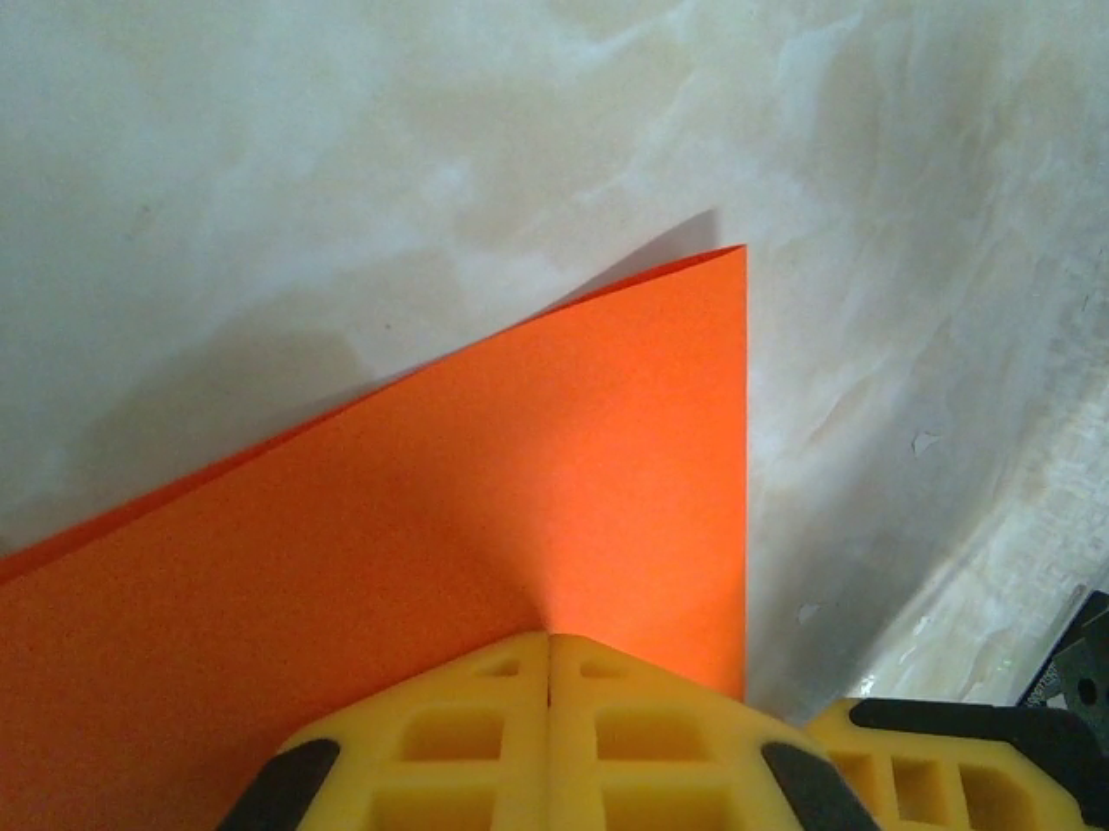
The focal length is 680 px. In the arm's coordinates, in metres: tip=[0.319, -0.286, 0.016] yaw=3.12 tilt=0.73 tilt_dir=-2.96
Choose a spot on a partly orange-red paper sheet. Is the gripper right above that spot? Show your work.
Partly orange-red paper sheet: at (541, 480)
Where the gripper would land: (543, 665)
Error right in the picture ≈ -0.002 m
Error up in the picture ≈ 0.029 m
Picture right, in the arm's axes = (cos(yaw), sin(yaw)) = (cos(3.12), sin(3.12)) = (-1.000, 0.022)
Picture up, in the arm's axes = (-sin(yaw), cos(yaw)) = (-0.022, -1.000)
Move = error right · picture right + error up · picture up = -0.002 · (-1.000, 0.022) + 0.029 · (-0.022, -1.000) = (0.001, -0.029) m
Goal = tip + move = (0.319, -0.286) + (0.001, -0.029) = (0.320, -0.315) m
Distance to move = √(0.001² + (-0.029)²) = 0.029 m
Lined up (within 0.02 m)? 0.029 ≥ 0.02, so no
